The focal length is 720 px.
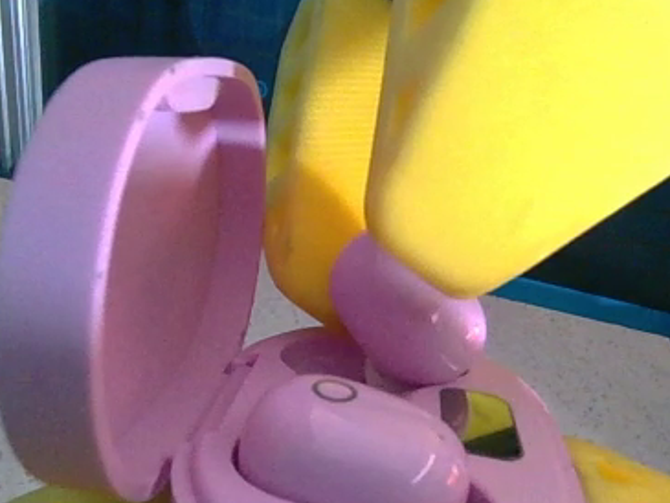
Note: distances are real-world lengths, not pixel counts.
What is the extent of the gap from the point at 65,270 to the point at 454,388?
0.159ft

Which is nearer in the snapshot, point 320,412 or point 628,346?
point 320,412

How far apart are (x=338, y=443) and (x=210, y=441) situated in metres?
0.014

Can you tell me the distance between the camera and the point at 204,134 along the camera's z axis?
0.282 feet

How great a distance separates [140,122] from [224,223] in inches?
1.31

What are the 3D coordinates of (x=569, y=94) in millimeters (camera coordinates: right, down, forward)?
(22, -14, 64)

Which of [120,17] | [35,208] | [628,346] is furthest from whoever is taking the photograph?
[120,17]

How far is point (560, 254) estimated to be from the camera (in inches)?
27.31

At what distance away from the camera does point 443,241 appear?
0.071 meters

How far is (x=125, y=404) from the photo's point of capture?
7.0cm

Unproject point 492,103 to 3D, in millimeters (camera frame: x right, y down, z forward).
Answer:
(15, -14, 65)

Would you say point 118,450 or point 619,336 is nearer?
point 118,450

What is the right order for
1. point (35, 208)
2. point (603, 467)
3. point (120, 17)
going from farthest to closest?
point (120, 17) > point (603, 467) > point (35, 208)

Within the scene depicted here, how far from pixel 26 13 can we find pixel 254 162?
0.743m

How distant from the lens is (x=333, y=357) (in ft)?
0.295

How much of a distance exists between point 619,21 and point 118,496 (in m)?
0.061

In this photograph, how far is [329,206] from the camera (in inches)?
3.80

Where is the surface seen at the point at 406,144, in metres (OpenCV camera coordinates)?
(0.007, -0.010, 0.068)

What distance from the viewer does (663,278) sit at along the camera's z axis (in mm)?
674

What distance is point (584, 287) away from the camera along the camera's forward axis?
701 millimetres

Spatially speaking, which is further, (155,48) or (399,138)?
(155,48)

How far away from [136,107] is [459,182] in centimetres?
3.0

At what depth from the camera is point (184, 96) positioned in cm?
7.2
